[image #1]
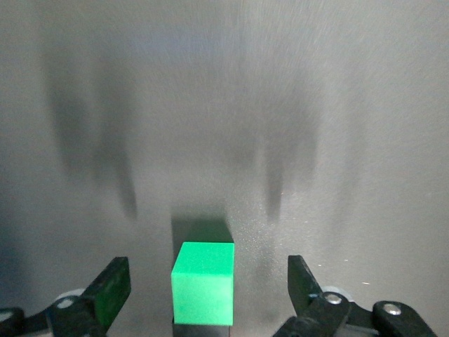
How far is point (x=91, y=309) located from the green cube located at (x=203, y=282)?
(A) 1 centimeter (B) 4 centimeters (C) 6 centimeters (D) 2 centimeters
C
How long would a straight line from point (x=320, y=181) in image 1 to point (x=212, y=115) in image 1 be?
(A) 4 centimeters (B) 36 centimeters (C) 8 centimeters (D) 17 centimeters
C
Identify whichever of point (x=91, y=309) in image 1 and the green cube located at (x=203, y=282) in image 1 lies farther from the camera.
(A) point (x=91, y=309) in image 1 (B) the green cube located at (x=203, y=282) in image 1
B
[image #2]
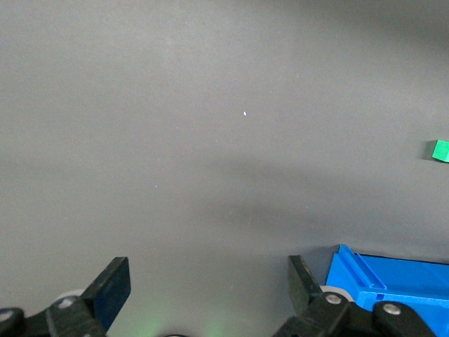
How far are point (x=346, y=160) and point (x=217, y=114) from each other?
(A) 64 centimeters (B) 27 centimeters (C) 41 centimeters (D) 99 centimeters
B
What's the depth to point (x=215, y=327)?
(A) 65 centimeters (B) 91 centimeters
A
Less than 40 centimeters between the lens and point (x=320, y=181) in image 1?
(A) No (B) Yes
B
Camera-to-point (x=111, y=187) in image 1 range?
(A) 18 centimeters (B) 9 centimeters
A
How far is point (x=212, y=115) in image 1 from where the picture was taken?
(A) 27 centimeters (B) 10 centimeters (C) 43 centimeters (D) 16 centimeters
D
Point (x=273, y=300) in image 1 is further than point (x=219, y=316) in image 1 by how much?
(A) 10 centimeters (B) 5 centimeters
B
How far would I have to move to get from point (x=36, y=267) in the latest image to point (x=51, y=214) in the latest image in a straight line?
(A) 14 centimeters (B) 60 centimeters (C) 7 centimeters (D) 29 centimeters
A
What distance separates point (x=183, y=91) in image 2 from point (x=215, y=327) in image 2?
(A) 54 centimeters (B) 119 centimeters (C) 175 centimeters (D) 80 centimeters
A
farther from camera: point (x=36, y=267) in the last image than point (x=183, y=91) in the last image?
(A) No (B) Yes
B
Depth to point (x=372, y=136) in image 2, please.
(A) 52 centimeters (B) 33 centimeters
A
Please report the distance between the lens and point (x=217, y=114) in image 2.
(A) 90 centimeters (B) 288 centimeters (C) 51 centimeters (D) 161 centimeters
C
